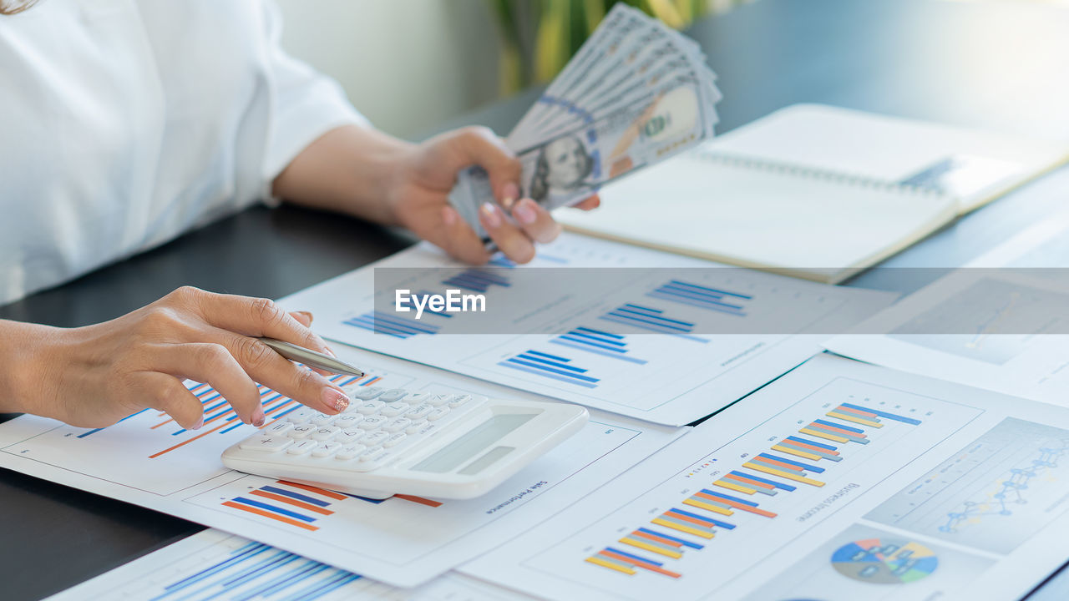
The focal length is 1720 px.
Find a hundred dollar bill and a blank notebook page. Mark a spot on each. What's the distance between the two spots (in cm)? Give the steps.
Hundred dollar bill: pixel (599, 151), depth ~ 97.1 cm
Blank notebook page: pixel (763, 216), depth ~ 103.9 cm
Offset in the image plane ~ 10.7 cm
Depth offset = 103.9 - 97.1 = 6.8 cm
Total distance = sqrt(offset in the image plane**2 + depth offset**2) = sqrt(10.7**2 + 6.8**2) = 12.7 cm
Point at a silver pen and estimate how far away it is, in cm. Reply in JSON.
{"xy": [311, 357], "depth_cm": 79.0}
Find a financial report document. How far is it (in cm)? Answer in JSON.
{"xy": [596, 323], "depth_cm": 90.7}
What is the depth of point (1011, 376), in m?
0.818
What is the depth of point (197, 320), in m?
0.803
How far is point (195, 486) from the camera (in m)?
0.762
